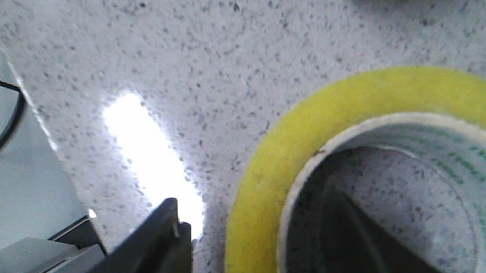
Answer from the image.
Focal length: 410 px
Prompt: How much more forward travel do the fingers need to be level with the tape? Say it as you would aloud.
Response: Two centimetres.

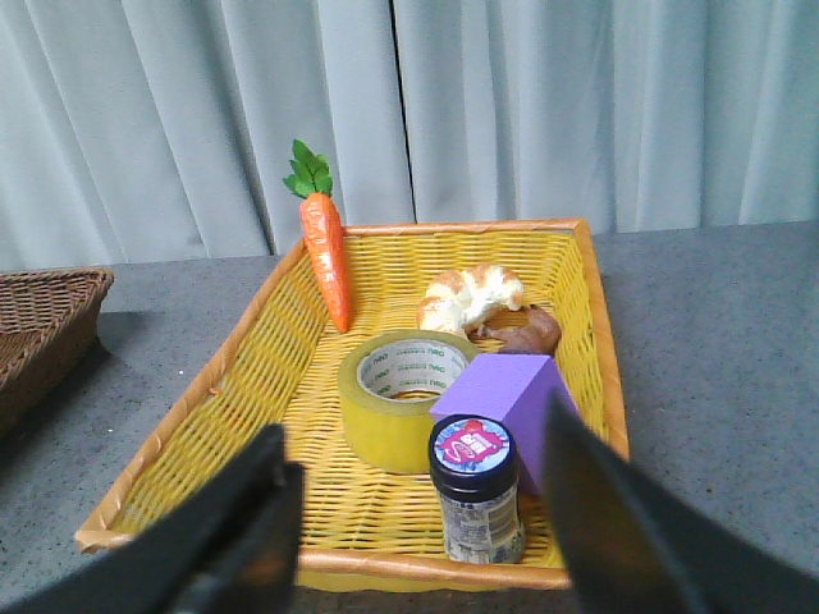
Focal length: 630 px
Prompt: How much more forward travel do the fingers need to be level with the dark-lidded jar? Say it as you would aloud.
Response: Eighteen centimetres.

